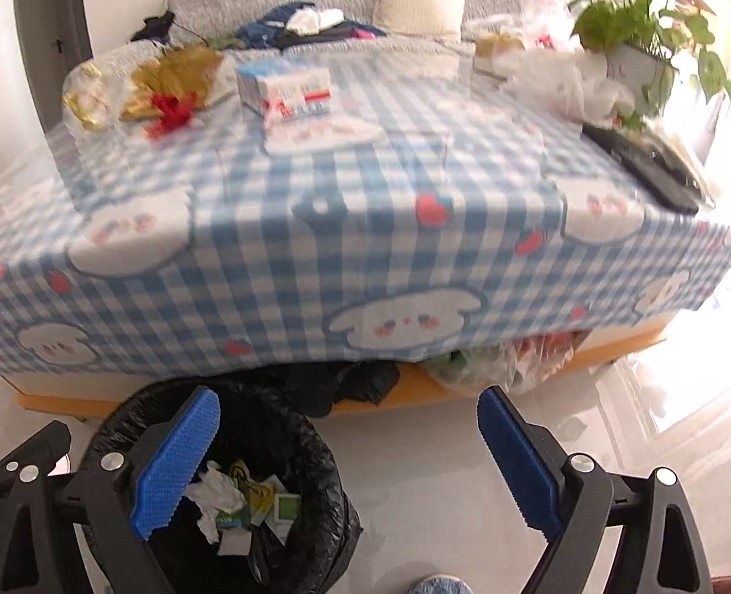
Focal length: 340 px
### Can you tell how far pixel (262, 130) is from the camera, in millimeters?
It's 264 millimeters away.

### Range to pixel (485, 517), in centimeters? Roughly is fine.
45 centimeters, roughly.

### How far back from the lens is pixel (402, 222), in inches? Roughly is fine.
Looks like 8 inches.

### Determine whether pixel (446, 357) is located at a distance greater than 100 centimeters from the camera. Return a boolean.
False

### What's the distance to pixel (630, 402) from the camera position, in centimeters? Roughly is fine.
I'd say 58 centimeters.

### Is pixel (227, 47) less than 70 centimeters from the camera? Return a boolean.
False

